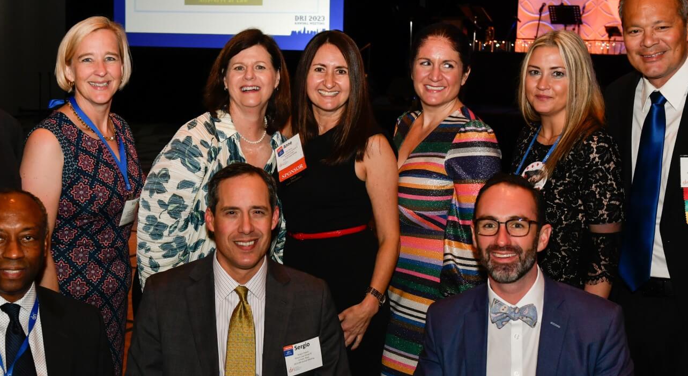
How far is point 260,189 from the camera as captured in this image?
2488mm

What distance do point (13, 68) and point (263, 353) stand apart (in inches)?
629

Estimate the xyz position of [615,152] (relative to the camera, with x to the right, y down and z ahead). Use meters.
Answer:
(0.90, -0.12, 2.81)

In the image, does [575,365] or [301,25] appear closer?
[575,365]

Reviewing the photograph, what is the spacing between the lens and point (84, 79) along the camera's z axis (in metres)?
2.85

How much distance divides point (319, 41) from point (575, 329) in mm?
1428

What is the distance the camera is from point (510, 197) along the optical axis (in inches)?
93.9

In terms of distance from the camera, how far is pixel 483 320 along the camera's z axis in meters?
2.36

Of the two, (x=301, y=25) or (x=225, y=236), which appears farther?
(x=301, y=25)

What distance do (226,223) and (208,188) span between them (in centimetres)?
46

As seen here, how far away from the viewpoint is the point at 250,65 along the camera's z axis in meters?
3.03

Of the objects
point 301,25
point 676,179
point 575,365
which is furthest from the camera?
point 301,25

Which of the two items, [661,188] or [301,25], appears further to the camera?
[301,25]

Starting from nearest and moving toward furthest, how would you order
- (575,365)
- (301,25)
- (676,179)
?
(575,365) < (676,179) < (301,25)

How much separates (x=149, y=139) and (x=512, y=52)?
5.83 meters

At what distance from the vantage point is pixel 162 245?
2868 millimetres

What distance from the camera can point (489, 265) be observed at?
2389 millimetres

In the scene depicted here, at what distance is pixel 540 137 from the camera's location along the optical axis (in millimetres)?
3054

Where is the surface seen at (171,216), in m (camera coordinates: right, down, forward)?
(-0.59, 0.10, 2.87)

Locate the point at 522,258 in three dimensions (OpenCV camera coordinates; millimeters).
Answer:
(499, 197, 2374)

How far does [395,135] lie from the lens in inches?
137

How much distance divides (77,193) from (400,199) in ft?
3.77

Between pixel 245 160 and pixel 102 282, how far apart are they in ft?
2.20
